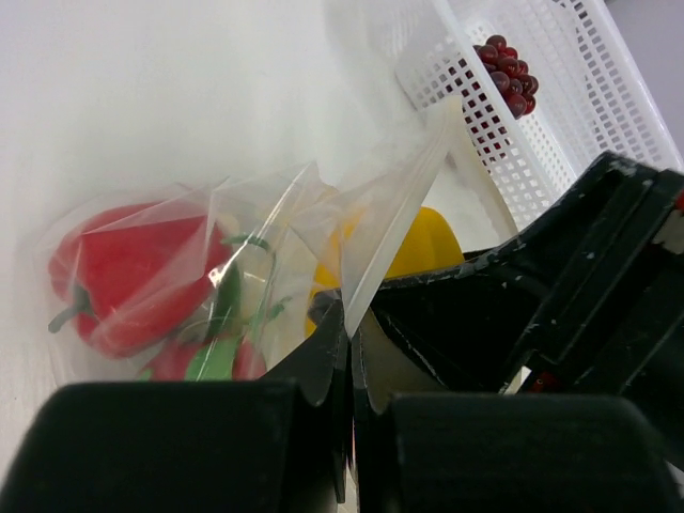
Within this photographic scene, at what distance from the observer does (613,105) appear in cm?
48.7

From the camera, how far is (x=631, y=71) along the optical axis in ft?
1.516

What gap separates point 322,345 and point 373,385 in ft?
0.086

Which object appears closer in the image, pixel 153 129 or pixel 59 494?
pixel 59 494

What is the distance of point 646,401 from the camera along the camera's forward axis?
117mm

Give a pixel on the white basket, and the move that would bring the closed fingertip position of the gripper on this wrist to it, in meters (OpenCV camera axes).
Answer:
(604, 102), offset (0.304, -0.203, 0.341)

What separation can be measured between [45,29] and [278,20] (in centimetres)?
17.2

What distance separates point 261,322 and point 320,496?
221mm

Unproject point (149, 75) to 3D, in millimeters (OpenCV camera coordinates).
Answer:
(-139, -128, 291)

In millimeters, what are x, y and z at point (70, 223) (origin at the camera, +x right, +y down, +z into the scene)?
(-168, -20, 249)

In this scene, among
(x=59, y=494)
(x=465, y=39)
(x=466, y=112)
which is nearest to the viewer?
(x=59, y=494)

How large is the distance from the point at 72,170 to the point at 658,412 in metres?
0.308

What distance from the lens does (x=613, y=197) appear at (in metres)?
0.088

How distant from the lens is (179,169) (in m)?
0.289

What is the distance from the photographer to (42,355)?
23.1 cm

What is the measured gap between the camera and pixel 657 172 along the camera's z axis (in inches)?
3.31

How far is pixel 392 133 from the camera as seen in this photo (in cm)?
39.2

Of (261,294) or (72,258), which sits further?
(261,294)
